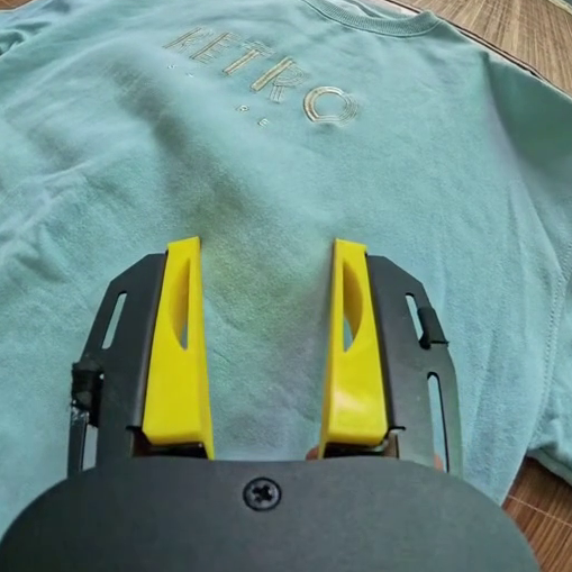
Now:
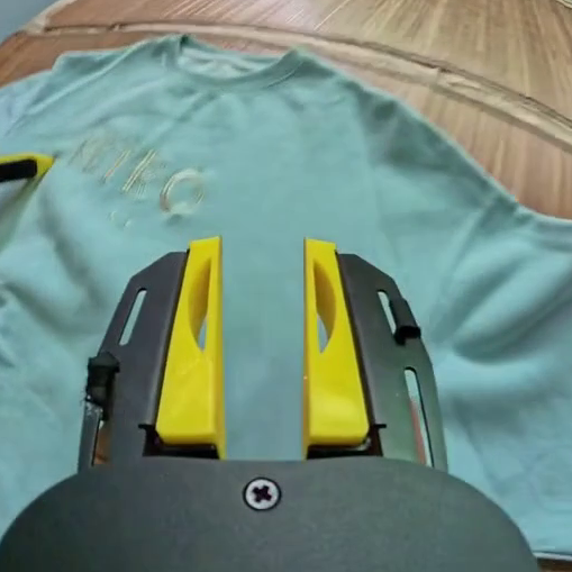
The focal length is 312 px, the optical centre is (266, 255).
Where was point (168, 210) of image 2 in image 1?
[315, 118]
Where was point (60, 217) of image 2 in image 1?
[164, 97]
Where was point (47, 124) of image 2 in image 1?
[130, 16]
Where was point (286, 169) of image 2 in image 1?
[435, 111]
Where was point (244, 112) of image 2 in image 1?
[383, 51]
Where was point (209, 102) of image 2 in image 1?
[344, 33]
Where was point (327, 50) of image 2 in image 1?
hidden
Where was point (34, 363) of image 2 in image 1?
[106, 275]
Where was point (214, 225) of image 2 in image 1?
[373, 143]
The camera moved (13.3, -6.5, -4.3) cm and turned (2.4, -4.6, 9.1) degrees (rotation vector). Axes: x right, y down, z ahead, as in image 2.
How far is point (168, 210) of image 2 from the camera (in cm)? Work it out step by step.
Same point in image 1: (315, 118)
Lens distortion: too large to triangulate
Depth by eye ≈ 28.0 cm
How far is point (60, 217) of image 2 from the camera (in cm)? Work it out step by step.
Same point in image 1: (164, 97)
Lens distortion: too large to triangulate
Depth by eye ≈ 29.1 cm
